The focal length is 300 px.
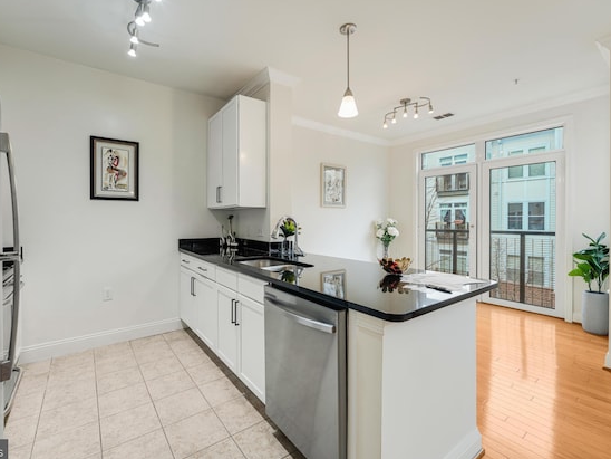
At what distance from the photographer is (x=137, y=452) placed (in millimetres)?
1542

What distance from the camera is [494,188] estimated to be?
14.3 ft

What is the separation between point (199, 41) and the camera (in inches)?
93.0

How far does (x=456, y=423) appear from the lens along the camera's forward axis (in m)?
1.52

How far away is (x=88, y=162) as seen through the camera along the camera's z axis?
8.75 ft

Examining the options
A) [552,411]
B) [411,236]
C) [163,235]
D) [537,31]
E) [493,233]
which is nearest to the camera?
[552,411]

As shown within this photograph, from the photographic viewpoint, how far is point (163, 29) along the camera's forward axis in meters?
2.19

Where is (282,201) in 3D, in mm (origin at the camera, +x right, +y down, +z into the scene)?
(-242, -286, 2999)

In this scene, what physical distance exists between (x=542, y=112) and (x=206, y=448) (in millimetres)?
4938

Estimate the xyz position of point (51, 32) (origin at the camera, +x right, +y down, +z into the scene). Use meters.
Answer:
(-1.98, -1.53, 2.17)

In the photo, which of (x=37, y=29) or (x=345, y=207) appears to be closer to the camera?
(x=37, y=29)

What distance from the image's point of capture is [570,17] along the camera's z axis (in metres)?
2.25

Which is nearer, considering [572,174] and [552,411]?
[552,411]

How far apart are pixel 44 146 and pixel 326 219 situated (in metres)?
3.43

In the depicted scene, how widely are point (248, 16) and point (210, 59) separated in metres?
0.70

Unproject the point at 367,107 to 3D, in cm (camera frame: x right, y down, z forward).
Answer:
(79, -157, 387)

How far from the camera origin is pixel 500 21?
2260 millimetres

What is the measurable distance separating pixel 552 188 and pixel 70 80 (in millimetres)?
5444

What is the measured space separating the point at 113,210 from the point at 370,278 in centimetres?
258

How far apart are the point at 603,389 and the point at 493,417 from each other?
3.36ft

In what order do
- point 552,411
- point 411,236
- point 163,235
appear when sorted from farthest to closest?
1. point 411,236
2. point 163,235
3. point 552,411

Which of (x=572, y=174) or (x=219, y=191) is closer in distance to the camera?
(x=219, y=191)

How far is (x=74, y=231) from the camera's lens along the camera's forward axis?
2621 millimetres
